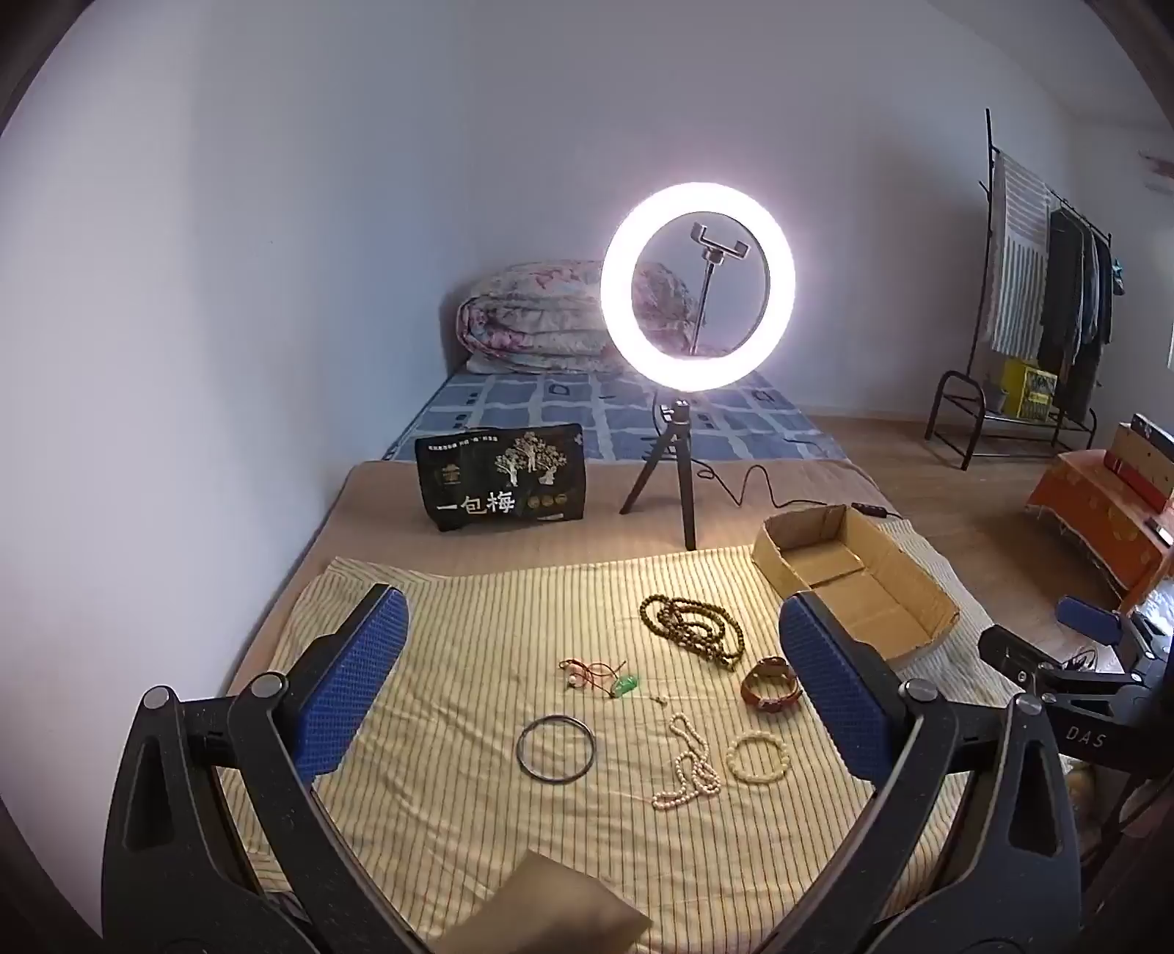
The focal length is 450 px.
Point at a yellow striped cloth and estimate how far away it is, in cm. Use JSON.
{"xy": [430, 796], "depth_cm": 29.2}
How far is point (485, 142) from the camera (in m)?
1.377
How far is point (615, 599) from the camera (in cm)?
51.9
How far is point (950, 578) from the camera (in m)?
0.513
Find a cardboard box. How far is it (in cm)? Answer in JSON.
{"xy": [833, 551], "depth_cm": 57.9}
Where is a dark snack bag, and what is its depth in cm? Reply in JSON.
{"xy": [515, 472], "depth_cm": 61.9}
